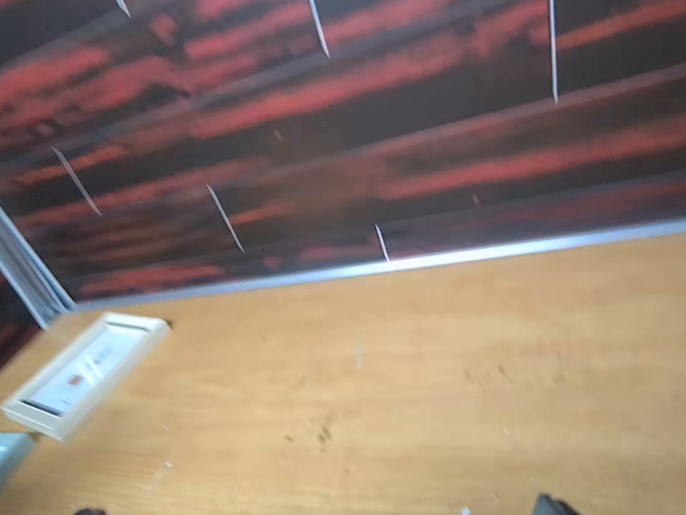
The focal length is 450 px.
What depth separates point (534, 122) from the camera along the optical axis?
49.9 cm

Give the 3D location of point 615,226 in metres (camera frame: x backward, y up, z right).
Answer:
(-0.540, 0.031, 0.303)

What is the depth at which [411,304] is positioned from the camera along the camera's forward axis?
52.8 cm

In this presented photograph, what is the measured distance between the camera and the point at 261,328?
572mm

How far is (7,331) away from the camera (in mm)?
750

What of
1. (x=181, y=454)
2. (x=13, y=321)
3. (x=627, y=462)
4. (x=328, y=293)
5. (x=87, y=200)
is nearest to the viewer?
(x=627, y=462)

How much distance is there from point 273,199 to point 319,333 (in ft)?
0.607

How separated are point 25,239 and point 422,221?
2.190ft

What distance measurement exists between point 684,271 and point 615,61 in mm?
197

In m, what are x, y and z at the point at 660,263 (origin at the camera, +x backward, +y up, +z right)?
(-0.477, -0.008, 0.311)

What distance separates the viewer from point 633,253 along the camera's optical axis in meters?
0.500

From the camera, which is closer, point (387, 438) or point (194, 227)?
point (387, 438)

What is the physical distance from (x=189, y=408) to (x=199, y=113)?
0.334m

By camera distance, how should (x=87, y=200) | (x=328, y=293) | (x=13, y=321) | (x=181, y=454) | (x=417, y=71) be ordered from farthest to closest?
(x=13, y=321), (x=87, y=200), (x=328, y=293), (x=417, y=71), (x=181, y=454)

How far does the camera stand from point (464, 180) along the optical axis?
21.48 inches

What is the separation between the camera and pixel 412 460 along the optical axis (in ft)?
1.200

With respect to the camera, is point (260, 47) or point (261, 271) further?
point (261, 271)

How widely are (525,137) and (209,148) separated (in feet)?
1.235

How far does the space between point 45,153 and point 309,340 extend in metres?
0.476

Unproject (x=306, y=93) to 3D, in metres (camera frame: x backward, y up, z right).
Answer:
(-0.518, 0.174, -0.045)

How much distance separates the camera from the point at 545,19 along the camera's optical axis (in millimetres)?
449

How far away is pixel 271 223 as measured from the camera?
0.623m

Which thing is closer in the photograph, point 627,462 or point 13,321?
point 627,462
